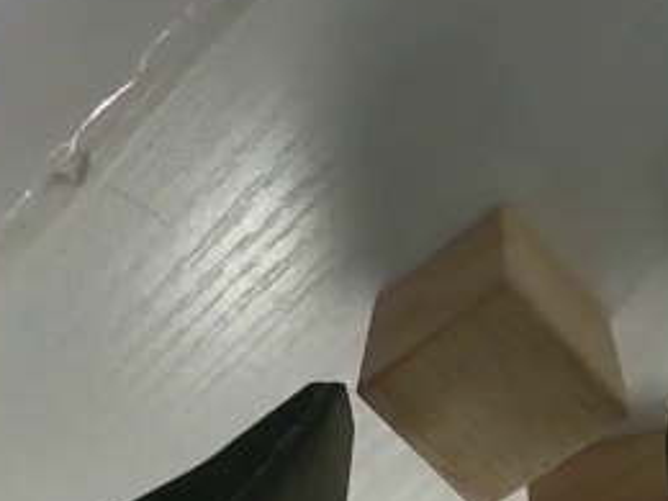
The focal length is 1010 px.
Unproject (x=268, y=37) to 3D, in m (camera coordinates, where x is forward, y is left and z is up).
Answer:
(0.156, 0.009, 0.032)

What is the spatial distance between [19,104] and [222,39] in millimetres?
31

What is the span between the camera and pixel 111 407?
188 millimetres

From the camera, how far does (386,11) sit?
0.500 ft

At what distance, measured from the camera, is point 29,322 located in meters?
0.18

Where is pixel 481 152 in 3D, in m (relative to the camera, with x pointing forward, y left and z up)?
(0.160, -0.024, 0.015)

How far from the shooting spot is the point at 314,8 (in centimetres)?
15.4

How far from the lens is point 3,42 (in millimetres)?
156

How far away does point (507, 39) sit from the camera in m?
0.15

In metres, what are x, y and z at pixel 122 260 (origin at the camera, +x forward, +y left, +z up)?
(0.175, 0.034, -0.002)

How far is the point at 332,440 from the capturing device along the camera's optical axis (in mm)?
155

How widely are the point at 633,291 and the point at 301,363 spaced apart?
59 millimetres

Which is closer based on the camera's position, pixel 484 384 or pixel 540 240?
pixel 484 384

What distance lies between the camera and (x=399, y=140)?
0.16 metres

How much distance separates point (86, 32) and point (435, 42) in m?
0.05

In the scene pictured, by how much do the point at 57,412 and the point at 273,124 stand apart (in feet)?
0.22

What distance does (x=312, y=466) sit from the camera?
0.14 metres

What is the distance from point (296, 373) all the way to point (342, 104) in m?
0.05

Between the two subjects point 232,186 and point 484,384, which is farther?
point 232,186

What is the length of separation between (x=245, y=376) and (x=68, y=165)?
0.151ft
